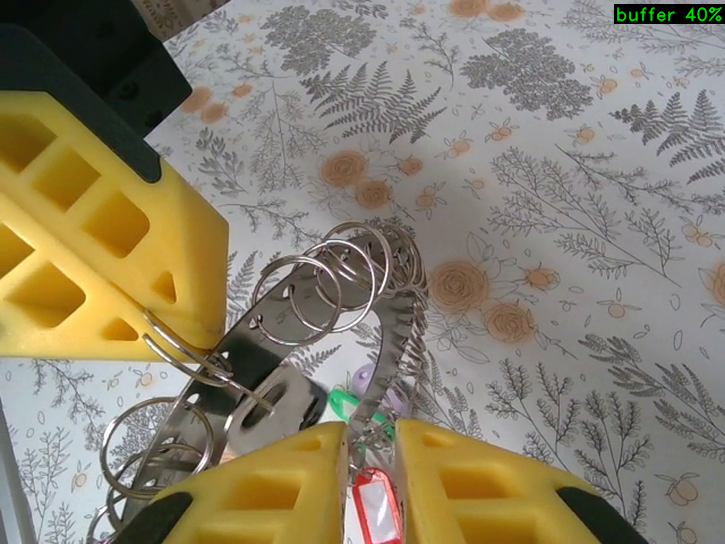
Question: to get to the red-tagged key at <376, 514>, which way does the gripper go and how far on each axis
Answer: right 0.005 m, down 0.147 m, forward 0.090 m

